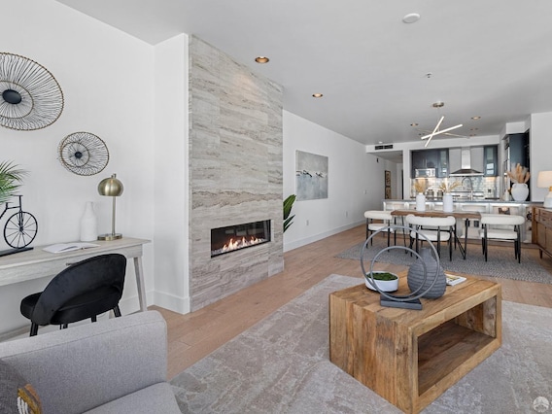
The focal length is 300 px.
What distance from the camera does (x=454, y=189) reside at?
883cm

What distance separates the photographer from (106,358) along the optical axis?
1.07 m

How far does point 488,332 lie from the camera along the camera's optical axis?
2069 millimetres

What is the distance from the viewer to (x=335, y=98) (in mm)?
4801

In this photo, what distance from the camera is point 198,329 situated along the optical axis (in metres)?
2.51

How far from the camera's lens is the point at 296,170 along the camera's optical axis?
19.4 feet

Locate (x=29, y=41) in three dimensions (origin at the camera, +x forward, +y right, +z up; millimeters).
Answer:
(2287, -1796, 1211)

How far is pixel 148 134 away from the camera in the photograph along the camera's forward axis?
3087 mm

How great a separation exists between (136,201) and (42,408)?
2333 millimetres

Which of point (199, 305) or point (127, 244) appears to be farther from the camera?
point (199, 305)

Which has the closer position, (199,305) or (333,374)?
(333,374)

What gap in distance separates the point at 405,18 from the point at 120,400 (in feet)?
10.4

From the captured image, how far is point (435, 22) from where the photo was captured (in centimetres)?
261

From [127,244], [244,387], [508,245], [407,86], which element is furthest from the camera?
[508,245]

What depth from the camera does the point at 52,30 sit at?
241 cm

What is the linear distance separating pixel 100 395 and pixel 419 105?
5.63 metres

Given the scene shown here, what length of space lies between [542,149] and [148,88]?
6786 mm

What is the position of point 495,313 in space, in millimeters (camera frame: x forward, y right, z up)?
(2023, 1509, -732)

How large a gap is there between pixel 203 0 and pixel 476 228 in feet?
20.6

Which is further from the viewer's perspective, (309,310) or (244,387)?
(309,310)

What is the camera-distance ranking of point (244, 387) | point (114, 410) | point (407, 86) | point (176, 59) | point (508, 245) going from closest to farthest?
1. point (114, 410)
2. point (244, 387)
3. point (176, 59)
4. point (407, 86)
5. point (508, 245)

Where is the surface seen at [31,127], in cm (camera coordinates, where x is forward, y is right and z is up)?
(228, -178, 58)

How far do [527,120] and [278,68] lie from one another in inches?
222
